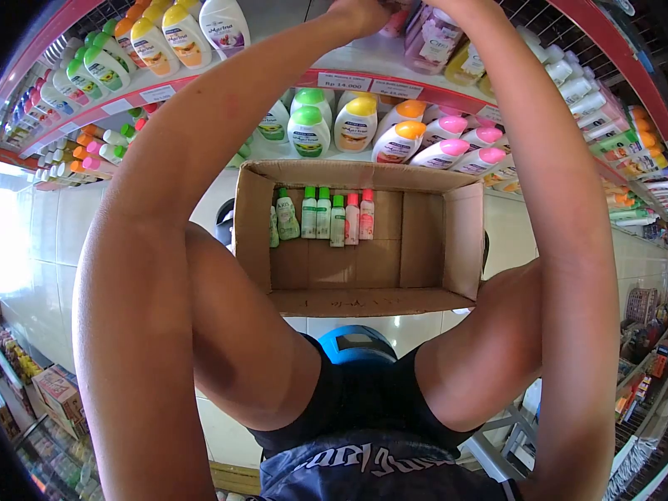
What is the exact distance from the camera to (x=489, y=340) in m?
0.244

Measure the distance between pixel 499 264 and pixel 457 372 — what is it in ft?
1.774

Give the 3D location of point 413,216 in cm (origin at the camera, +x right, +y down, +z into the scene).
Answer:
(21.3, -9.2, 66.5)

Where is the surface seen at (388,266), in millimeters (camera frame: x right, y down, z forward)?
(147, 43, 688)

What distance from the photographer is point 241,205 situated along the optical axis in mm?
470

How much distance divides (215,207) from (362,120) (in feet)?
1.539

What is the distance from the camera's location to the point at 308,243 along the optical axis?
2.210ft

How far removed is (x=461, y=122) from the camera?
14.81 inches

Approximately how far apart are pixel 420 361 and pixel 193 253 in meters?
0.347

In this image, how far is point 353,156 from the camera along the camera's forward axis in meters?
0.593

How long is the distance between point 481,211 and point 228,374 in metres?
0.542

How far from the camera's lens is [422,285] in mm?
707

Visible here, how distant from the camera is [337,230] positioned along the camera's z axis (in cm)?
65.1

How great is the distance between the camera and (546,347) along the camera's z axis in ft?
0.511

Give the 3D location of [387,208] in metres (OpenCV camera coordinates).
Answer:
(0.146, -0.114, 0.683)

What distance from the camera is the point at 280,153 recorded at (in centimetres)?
56.9

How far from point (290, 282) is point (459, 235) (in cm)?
44.6
